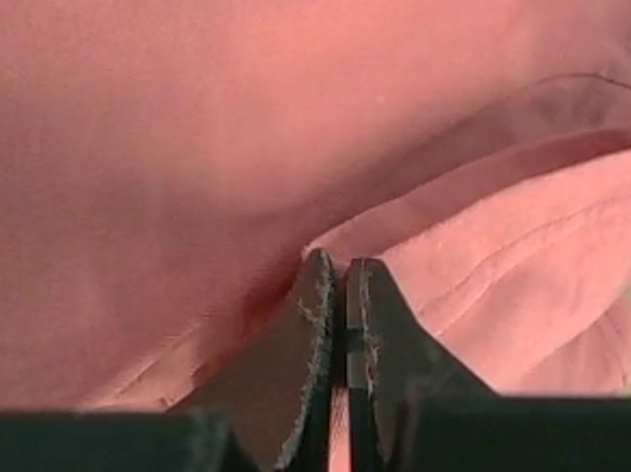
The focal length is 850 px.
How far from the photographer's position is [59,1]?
5.75 inches

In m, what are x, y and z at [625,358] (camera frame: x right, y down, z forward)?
(0.135, 0.054, 0.366)

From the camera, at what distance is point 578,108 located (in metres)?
0.288

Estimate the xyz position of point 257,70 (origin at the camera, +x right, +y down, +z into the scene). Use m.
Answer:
(-0.012, -0.036, 0.180)

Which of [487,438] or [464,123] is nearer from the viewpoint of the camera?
[487,438]

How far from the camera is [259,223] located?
187 mm

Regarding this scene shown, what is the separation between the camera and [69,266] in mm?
155

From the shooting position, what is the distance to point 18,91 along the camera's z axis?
0.143 meters

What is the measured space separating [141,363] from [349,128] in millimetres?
76

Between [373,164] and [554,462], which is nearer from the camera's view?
[554,462]

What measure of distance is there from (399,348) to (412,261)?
0.276 feet

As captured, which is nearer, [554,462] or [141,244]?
[554,462]

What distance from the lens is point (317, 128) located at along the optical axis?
19.7 cm

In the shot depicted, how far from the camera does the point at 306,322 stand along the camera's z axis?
0.359 ft

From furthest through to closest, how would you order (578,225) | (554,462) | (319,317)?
(578,225)
(319,317)
(554,462)

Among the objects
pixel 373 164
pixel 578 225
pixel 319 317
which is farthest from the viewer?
pixel 578 225

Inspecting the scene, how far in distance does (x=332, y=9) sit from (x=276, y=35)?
1.9 centimetres

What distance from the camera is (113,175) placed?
15.9 centimetres

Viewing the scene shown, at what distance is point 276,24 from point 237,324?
6.5 centimetres

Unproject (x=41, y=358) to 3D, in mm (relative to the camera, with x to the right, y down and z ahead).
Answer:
(-48, 21, 153)

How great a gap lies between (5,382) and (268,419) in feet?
0.280

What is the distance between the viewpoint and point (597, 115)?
296 mm
